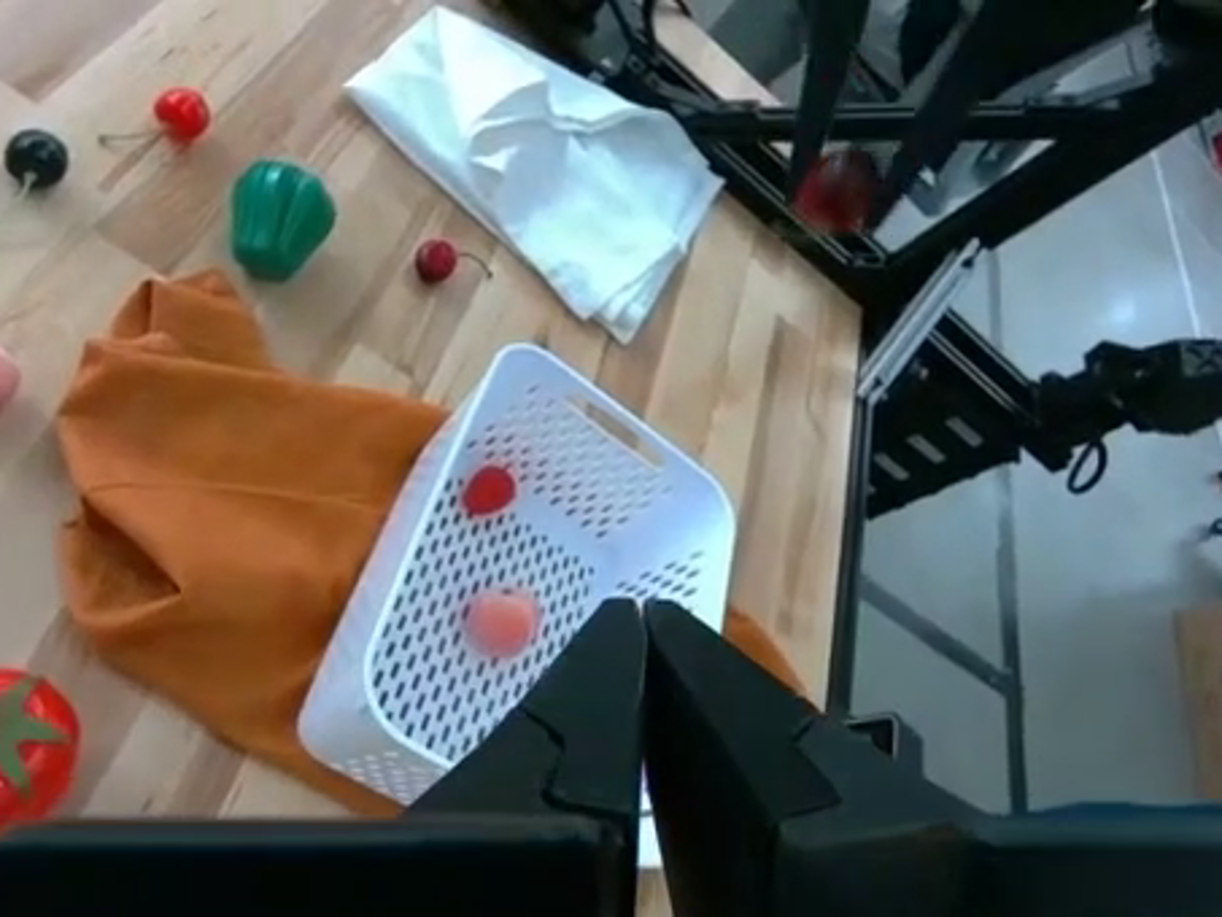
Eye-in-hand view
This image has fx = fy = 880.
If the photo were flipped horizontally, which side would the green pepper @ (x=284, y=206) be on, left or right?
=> right
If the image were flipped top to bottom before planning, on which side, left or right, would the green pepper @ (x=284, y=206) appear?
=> left
